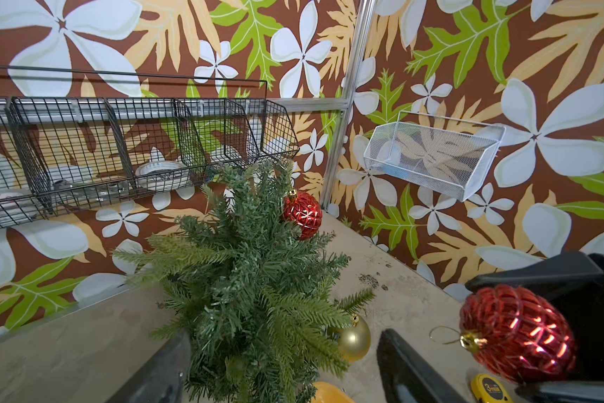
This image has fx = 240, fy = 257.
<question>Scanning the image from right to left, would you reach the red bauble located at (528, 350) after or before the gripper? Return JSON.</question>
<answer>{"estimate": "before"}</answer>
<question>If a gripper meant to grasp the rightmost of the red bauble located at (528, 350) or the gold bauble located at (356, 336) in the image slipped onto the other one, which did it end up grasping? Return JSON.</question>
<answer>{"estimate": "the gold bauble"}</answer>
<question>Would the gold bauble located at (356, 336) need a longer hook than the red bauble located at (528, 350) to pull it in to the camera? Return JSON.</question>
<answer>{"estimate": "yes"}</answer>
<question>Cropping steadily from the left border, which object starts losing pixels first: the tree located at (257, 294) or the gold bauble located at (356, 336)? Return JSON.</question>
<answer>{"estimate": "the tree"}</answer>
